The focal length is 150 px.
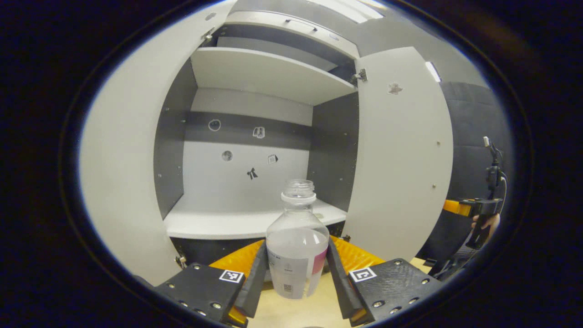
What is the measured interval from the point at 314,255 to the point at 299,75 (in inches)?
18.71

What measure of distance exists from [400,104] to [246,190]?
0.598m

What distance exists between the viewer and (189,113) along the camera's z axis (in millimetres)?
391

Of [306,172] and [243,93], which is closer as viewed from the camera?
[243,93]

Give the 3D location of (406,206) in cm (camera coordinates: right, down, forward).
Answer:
(25.5, 10.1, 23.6)

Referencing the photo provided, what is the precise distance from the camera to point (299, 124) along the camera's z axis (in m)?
0.607

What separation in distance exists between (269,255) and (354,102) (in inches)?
20.03

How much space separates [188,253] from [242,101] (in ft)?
2.153

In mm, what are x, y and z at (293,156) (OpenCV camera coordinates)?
(6, -45, 611)

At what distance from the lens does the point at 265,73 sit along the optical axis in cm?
35.1

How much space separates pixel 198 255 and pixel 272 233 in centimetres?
45.3

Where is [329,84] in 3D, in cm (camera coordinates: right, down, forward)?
(12.4, -30.7, 40.2)

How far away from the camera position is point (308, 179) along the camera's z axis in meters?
0.636

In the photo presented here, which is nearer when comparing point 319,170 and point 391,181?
point 391,181

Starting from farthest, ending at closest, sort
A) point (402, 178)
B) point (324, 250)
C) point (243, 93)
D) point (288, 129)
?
point (288, 129) > point (243, 93) > point (402, 178) > point (324, 250)

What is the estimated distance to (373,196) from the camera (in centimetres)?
32.5

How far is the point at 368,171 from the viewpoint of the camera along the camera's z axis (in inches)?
13.85

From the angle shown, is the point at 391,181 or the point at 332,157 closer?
the point at 391,181

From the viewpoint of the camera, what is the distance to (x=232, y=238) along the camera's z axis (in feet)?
0.834

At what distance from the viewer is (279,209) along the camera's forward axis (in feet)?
1.422

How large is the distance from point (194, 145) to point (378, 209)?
0.608 meters

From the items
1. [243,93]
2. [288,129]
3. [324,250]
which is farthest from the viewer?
[288,129]

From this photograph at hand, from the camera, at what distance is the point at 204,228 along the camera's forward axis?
249mm
